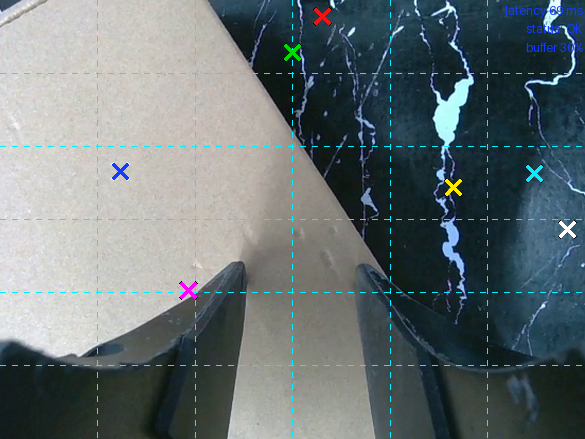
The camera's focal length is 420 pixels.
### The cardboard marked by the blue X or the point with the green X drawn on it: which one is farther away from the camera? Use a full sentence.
Comparing the point with the green X drawn on it and the cardboard marked by the blue X, the more distant object is the point with the green X drawn on it.

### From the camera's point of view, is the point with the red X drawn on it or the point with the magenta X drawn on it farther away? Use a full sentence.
Of the point with the magenta X drawn on it and the point with the red X drawn on it, the camera is farther from the point with the red X drawn on it.

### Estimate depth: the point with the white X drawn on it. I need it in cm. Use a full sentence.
The range from the camera to the point with the white X drawn on it is 16.7 cm.

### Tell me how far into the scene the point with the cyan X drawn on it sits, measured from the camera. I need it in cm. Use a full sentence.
From the lens, the point with the cyan X drawn on it is about 16.8 cm away.

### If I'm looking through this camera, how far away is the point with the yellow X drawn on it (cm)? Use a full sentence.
In camera coordinates, the point with the yellow X drawn on it has a depth of 18.1 cm.

